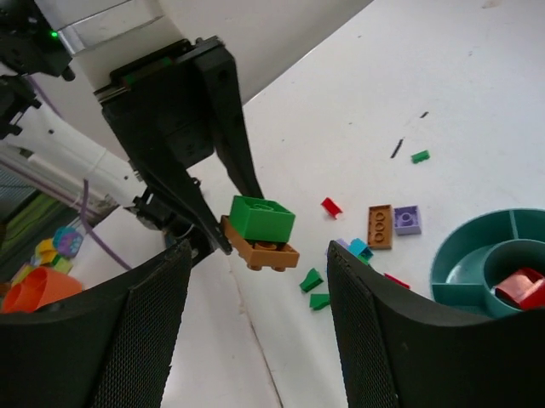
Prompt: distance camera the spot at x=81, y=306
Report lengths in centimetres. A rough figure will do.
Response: 7 cm from the camera.

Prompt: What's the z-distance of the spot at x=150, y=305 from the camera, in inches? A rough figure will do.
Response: Roughly 4 in from the viewpoint.

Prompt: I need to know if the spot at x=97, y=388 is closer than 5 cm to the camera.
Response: No.

